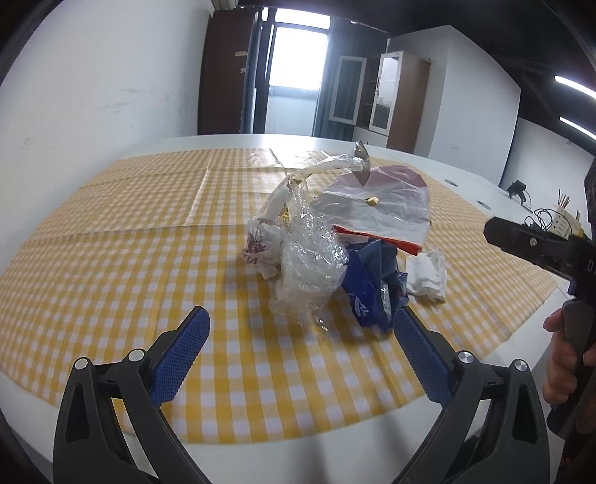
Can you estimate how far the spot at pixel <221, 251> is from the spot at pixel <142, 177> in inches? Roughly 15.0 in.
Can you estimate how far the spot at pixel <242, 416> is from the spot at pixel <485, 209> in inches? Roughly 33.7 in.
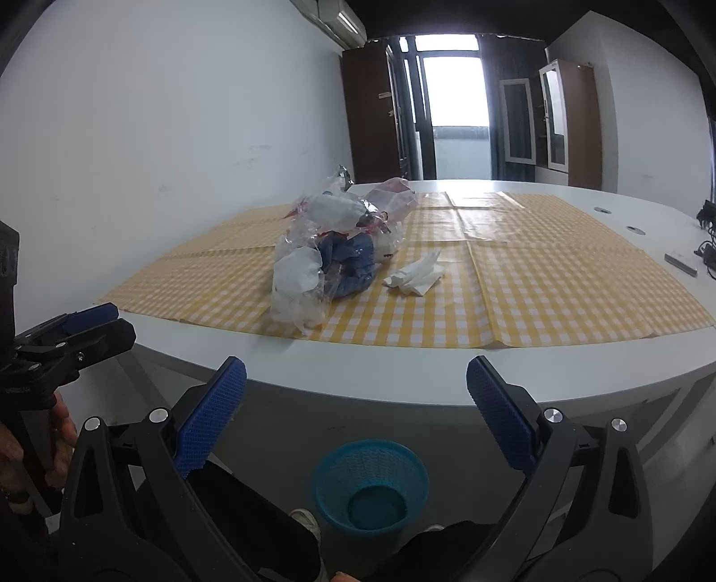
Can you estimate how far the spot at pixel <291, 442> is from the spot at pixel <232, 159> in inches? Roughly 44.5 in.
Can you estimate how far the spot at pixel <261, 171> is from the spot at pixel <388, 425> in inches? Roughly 50.3 in.
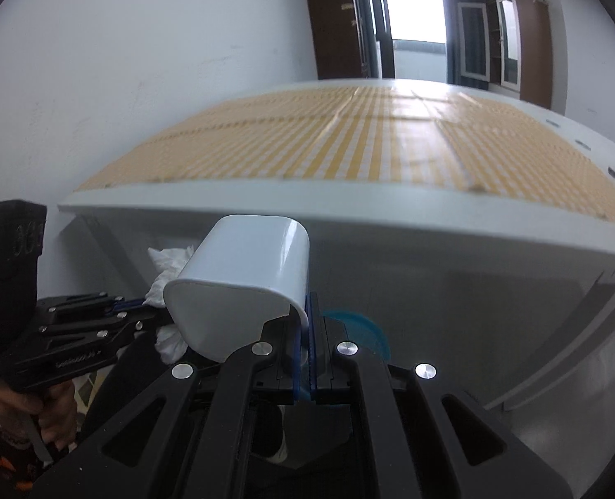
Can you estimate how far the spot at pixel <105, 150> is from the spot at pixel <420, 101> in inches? Roughly 35.5 in.
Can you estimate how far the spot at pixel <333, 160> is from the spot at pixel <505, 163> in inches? Roughly 9.3 in.
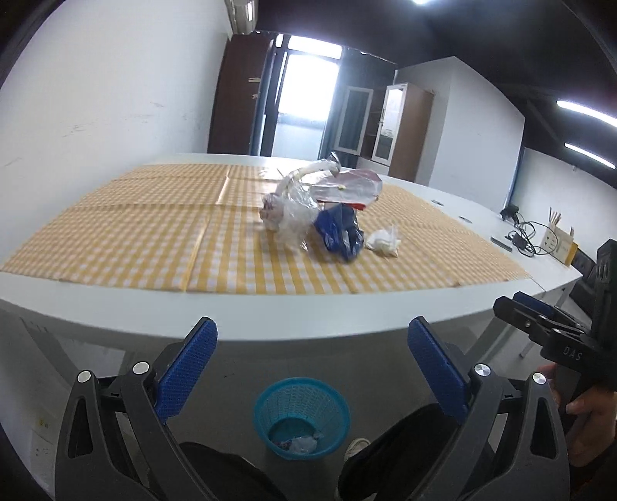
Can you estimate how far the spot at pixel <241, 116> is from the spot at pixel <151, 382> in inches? Roughly 104.0 in.
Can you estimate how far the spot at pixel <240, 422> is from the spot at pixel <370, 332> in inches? Roughly 29.0 in.
